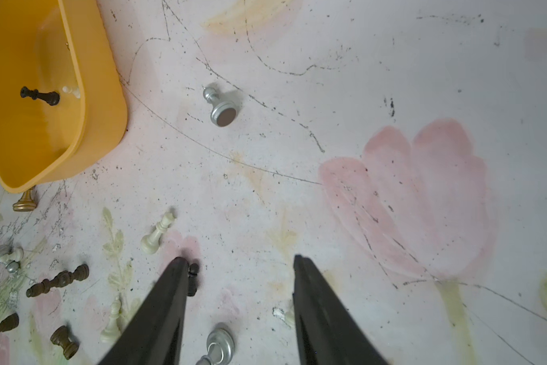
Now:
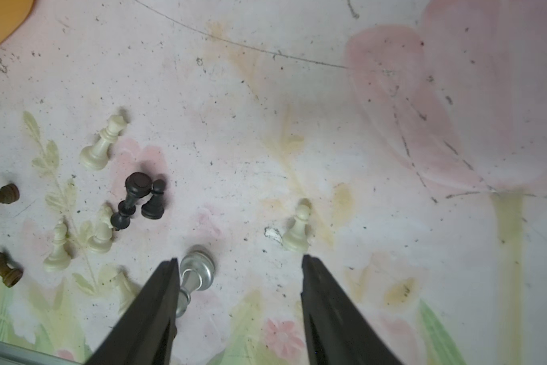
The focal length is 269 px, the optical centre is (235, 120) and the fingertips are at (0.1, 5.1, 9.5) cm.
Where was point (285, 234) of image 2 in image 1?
[288, 314]
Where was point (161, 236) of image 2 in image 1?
[193, 314]
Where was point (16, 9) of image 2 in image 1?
[113, 139]
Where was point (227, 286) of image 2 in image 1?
[244, 364]
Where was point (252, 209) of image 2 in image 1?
[262, 291]
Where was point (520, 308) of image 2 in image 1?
out of view
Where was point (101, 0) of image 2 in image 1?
[165, 135]
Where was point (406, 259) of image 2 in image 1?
[383, 339]
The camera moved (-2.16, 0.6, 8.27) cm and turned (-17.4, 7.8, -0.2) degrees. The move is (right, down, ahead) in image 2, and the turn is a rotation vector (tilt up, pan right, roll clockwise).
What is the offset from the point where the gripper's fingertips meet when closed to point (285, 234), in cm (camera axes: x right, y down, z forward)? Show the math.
Same point in image 1: (288, 314)
Lens distortion: small
Without the rotation = (288, 314) rotated by (17.4, -7.8, 0.2) degrees = (245, 208)
Shift in x = 245 − 285 = -40 px
Pixels from centre = 245 − 235 = 10 px
Depth = (focal length × move right − pixels from centre × move ahead) ÷ shift = (269 × (-2.16) − 10 × 8.27) ÷ (-40) = (-581.04 − 82.7) ÷ (-40) = -663.74 ÷ (-40) = 16.6 cm
Right of the camera ≈ 3.1 cm
Down from the camera ≈ 6.6 cm
From the fingertips = (right, down, depth) − fingertips = (3.1, 6.6, 16.6) − (0.1, 5.1, 9.5) = (3.0, 1.5, 7.1) cm
Would closing now pinch that exact spot? no
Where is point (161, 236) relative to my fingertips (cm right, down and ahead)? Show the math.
Same point in image 1: (193, 314)
Lens distortion: small, but non-square pixels can throw off triangulation
Estimated depth ≈ 20.1 cm
Right of the camera ≈ -5.5 cm
Down from the camera ≈ 8.1 cm
From the fingertips = (right, down, depth) − fingertips = (-5.5, 8.1, 20.1) − (0.1, 5.1, 9.5) = (-5.6, 3.0, 10.6) cm
Would closing now pinch that exact spot? no
